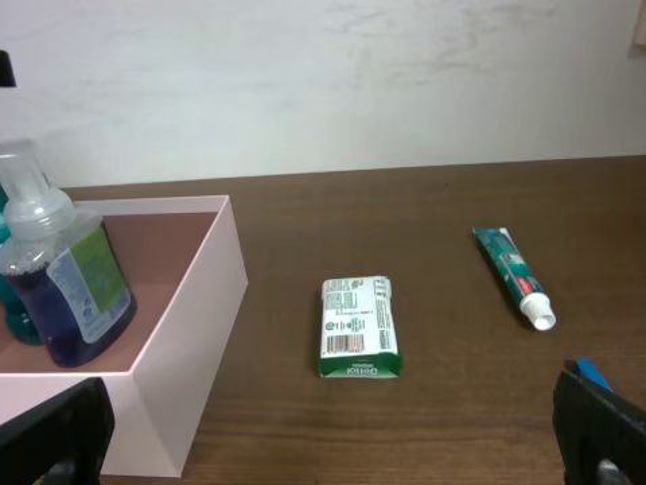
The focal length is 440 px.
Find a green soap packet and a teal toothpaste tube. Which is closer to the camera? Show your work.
Green soap packet: at (361, 356), depth ~ 29.1 cm
Teal toothpaste tube: at (522, 284), depth ~ 34.7 cm
Comparison: 29.1 < 34.7
Closer: green soap packet
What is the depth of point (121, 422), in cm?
22.2
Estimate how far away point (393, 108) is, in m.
0.572
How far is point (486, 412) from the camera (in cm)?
27.6
